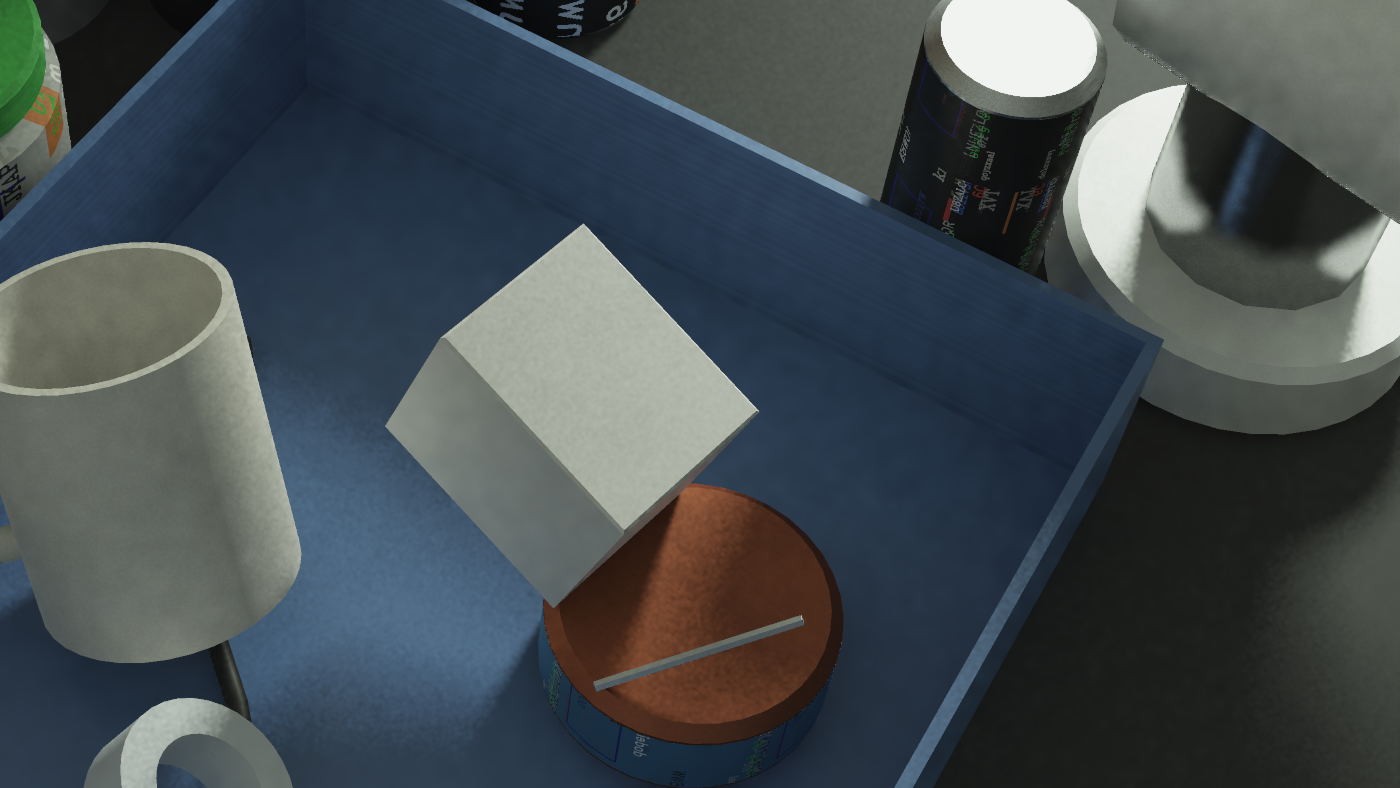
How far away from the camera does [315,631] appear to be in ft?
2.352

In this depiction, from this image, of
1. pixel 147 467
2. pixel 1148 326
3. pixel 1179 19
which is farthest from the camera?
pixel 1148 326

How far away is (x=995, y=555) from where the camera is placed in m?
0.758

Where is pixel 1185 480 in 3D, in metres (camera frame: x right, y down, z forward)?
(0.154, 0.027, 0.786)

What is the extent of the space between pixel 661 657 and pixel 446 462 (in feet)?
0.262

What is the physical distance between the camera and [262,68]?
799mm

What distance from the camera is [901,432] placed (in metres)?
0.781

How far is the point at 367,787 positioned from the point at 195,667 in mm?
62

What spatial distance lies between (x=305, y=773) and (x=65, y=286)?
15.0cm

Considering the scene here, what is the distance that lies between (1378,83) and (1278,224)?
0.268 ft

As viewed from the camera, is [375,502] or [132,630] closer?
[132,630]

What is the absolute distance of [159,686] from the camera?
0.701 metres

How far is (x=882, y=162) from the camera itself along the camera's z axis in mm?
851

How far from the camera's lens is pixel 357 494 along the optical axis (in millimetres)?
746

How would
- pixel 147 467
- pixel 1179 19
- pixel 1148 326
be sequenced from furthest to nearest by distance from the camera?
1. pixel 1148 326
2. pixel 1179 19
3. pixel 147 467

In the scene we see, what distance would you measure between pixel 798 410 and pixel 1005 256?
0.085m

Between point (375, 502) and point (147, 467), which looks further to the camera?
point (375, 502)

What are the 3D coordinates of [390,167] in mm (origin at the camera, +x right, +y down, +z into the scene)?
(-102, -75, 821)

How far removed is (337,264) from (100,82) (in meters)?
0.112

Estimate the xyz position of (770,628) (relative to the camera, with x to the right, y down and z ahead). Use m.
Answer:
(0.019, 0.063, 0.670)

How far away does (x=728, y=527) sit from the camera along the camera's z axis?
2.334 ft

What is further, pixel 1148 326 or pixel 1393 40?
pixel 1148 326

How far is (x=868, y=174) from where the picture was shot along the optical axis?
0.847 meters
